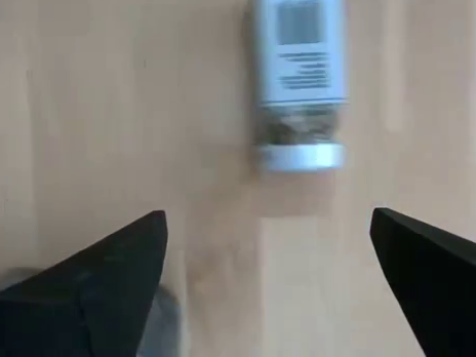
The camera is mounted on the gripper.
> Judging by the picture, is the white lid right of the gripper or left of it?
Right
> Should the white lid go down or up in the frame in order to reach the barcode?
Up
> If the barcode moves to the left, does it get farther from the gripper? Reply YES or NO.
NO
